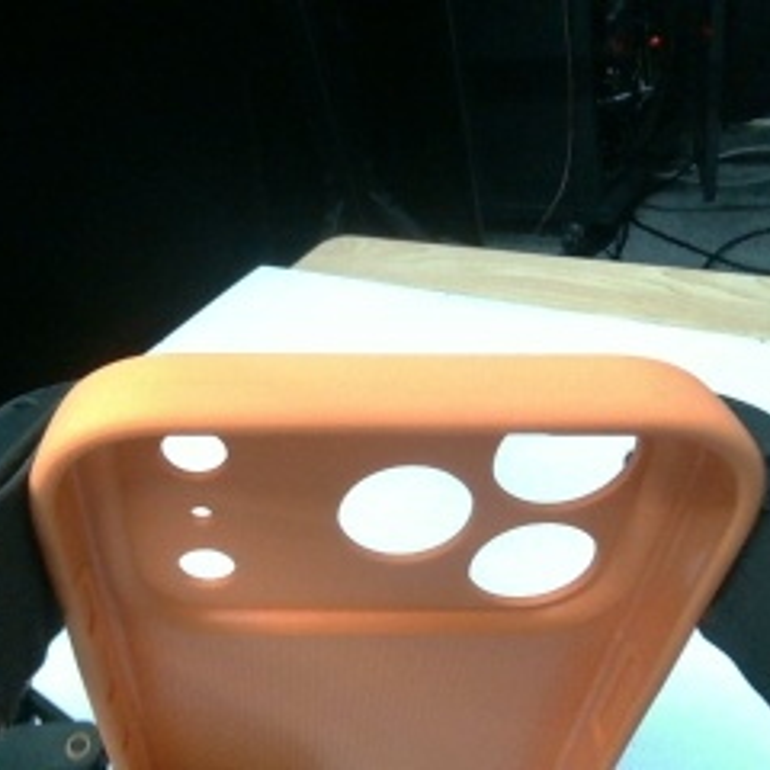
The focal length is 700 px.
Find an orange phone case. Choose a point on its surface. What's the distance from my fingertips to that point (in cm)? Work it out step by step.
Where the fingertips would meet: at (351, 436), depth ≈ 11.2 cm
Orange phone case: at (287, 646), depth ≈ 9.4 cm
Ahead = object depth - fingertip depth = 9.4 - 11.2 = -1.8 cm
Right of the fingertips ≈ -1.0 cm
Down from the fingertips ≈ 2.7 cm
Straight-line distance = √(ahead² + right² + down²) = √((-1.8)² + (-1.0)² + 2.7²) = 3.4 cm
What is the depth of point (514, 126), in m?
1.466
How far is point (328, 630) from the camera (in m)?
0.092
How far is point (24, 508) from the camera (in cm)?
7.4
